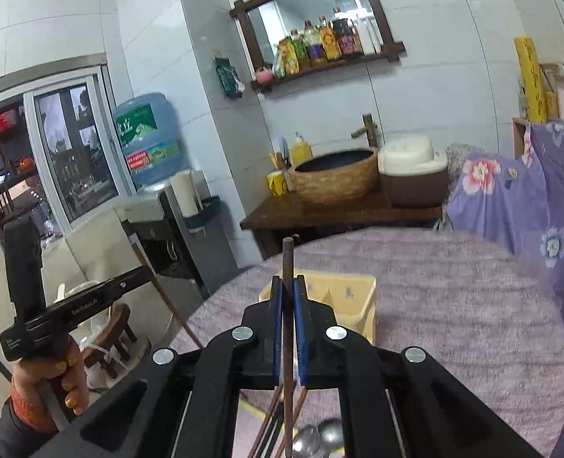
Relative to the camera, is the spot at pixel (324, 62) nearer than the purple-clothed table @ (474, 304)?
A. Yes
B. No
B.
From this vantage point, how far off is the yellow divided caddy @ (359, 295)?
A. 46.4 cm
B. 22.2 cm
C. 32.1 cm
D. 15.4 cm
C.
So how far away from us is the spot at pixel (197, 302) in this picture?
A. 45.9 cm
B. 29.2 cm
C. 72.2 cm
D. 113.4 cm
D.
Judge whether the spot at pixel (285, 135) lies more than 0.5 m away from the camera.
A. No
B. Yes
B.
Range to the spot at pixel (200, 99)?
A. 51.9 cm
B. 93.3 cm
B.
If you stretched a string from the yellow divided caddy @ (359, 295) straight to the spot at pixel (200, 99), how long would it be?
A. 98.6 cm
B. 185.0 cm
A.
